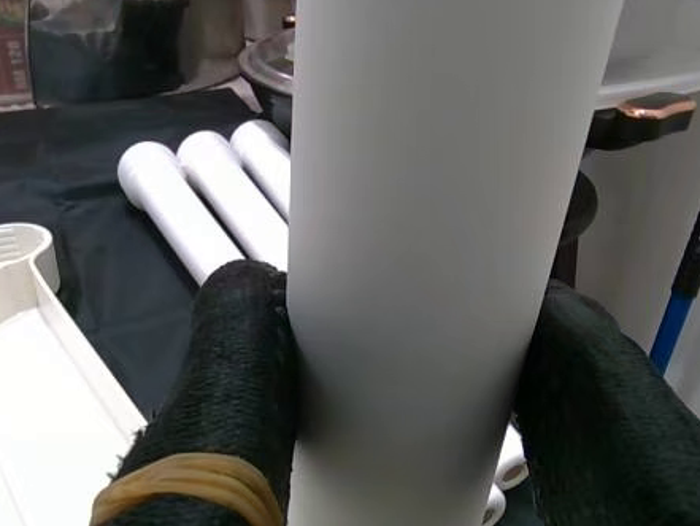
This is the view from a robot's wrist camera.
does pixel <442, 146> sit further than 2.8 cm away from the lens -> yes
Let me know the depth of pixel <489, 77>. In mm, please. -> Seen from the camera, pixel <489, 77> lies at a depth of 61 mm.
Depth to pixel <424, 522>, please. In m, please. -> Pixel <424, 522> is at a depth of 0.090 m.
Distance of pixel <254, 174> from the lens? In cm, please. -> From the viewpoint of this photo, pixel <254, 174> is 47.9 cm away.
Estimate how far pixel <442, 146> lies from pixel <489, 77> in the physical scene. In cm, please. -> The real-world distance between pixel <489, 77> and pixel <442, 146> is approximately 0.8 cm.
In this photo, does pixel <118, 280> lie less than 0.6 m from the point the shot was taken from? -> yes
